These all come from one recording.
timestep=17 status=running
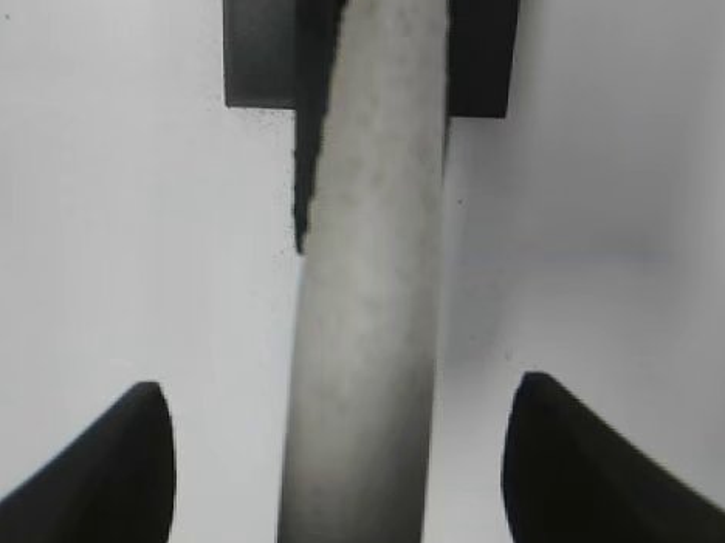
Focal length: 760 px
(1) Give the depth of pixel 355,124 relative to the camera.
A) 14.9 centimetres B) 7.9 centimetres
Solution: B
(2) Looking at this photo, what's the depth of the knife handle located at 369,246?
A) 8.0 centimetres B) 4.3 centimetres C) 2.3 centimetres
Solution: A
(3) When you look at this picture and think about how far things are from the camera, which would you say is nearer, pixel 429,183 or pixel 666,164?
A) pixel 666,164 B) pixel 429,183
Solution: B
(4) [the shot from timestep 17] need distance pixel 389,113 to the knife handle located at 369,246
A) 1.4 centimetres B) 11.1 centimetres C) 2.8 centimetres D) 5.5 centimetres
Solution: A
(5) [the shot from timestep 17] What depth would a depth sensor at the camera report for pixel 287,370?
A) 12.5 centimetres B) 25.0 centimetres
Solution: B
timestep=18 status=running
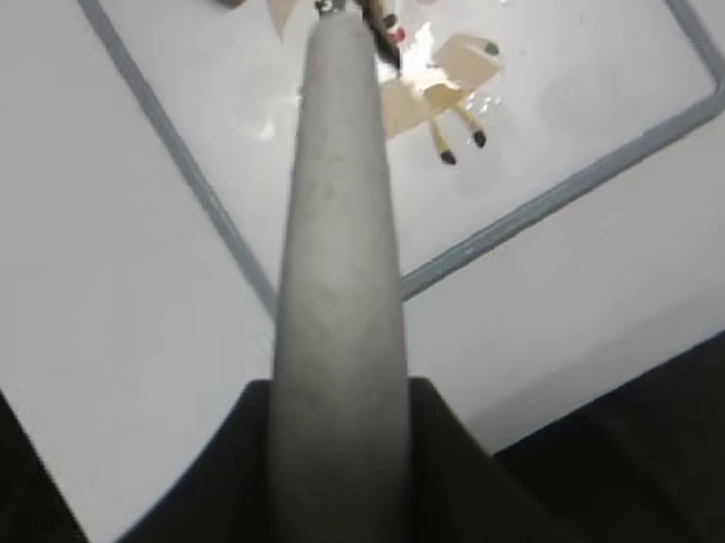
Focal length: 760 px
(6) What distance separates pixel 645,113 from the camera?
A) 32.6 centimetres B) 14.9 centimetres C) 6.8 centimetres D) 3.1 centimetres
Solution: A
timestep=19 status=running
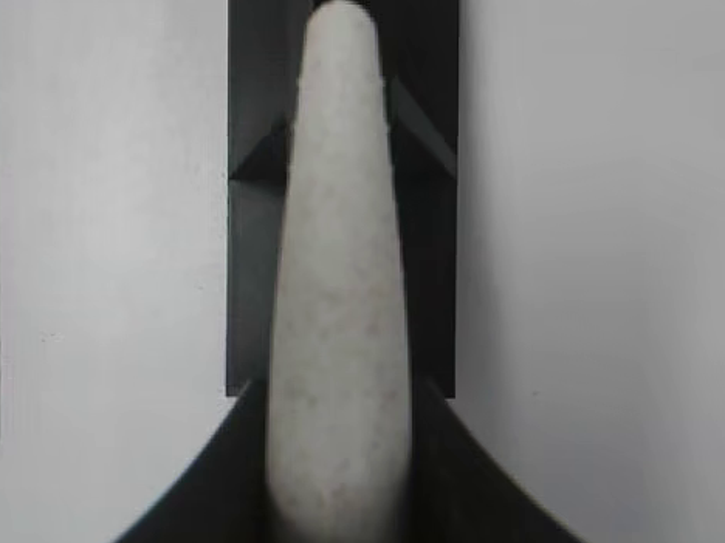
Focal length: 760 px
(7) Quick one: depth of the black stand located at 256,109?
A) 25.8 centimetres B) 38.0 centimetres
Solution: A
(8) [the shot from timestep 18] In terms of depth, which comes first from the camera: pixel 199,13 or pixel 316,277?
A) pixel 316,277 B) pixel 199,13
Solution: A
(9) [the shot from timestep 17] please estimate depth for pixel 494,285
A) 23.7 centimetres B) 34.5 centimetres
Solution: A
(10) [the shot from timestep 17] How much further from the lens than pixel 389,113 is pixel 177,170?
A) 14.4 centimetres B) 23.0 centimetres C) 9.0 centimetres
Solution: A
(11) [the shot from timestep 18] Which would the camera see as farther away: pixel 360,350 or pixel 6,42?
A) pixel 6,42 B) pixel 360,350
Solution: A
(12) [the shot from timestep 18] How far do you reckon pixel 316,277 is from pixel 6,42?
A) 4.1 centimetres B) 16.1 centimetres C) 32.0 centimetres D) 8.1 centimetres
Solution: C
